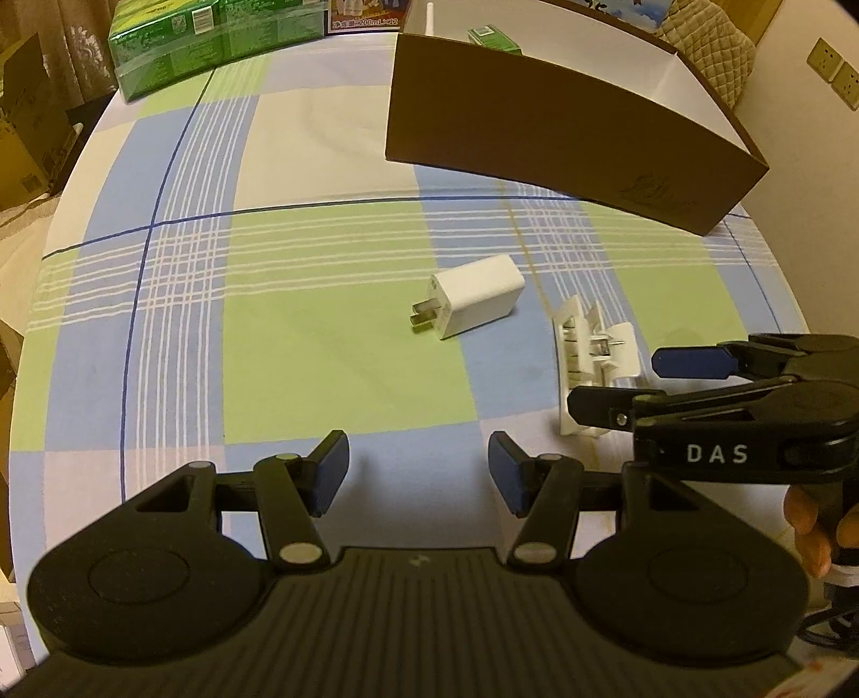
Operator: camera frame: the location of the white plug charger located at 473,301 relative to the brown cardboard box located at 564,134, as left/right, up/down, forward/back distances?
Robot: 7.5 centimetres left / 12.7 centimetres down / 3.5 centimetres back
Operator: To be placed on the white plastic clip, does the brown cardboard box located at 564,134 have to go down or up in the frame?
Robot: down
